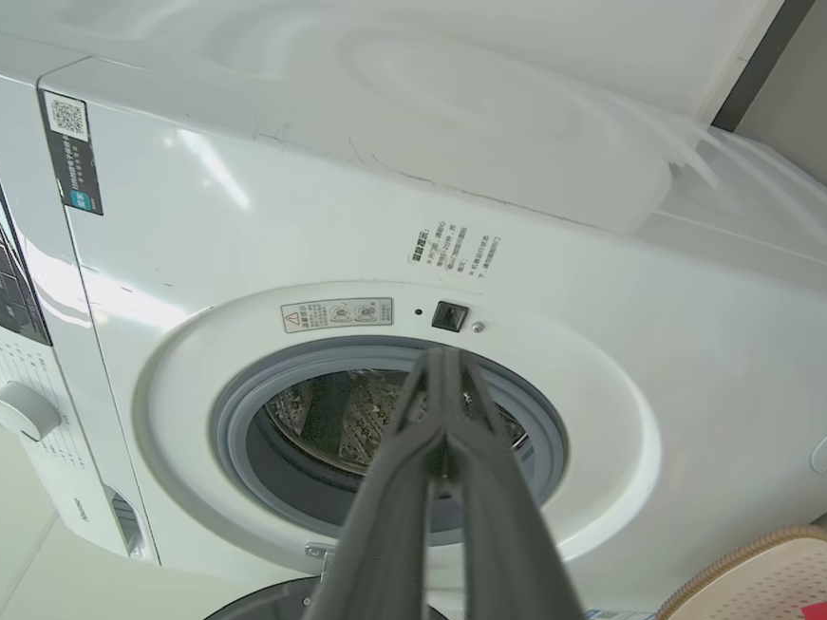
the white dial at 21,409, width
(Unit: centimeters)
about 5.3 cm

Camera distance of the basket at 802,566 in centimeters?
about 41.8 cm

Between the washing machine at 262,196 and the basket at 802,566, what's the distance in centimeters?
about 54.8 cm

